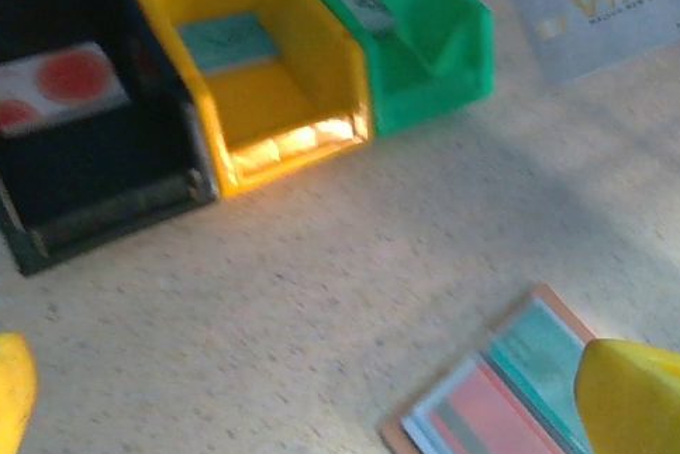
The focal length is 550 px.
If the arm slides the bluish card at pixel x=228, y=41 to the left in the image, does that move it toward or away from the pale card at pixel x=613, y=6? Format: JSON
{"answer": "away from"}
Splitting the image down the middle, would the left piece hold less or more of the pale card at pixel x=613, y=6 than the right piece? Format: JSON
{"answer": "less"}
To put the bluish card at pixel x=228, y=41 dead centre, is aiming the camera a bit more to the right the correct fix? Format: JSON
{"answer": "no"}
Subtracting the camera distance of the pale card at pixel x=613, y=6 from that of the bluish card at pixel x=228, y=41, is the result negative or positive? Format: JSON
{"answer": "positive"}
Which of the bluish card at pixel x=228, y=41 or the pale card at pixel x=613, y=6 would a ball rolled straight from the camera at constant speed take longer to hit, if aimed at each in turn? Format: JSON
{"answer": "the bluish card"}
